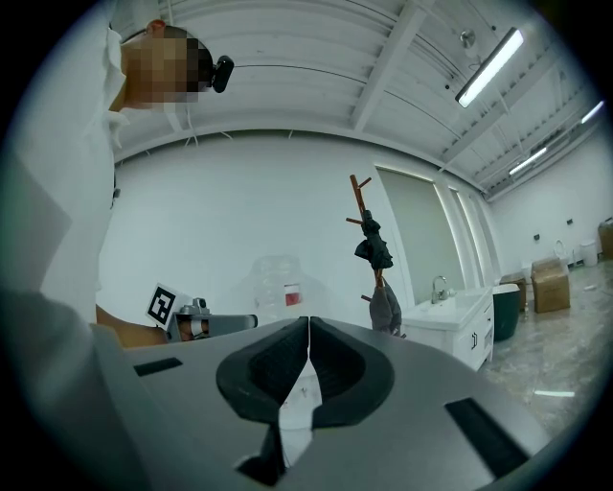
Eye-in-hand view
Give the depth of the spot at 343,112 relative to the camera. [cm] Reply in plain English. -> The z-distance from the camera to the spot at 343,112 is 127.6 cm.
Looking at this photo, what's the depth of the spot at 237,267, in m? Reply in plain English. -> The spot at 237,267 has a depth from the camera of 0.907 m.
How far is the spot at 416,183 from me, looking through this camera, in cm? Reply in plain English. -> Measured from the camera, the spot at 416,183 is 187.0 cm away.
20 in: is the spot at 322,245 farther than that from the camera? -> Yep
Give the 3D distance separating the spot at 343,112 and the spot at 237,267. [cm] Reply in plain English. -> The 3D distance between the spot at 343,112 and the spot at 237,267 comes to 190.3 cm.
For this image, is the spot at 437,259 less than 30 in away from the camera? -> Nope
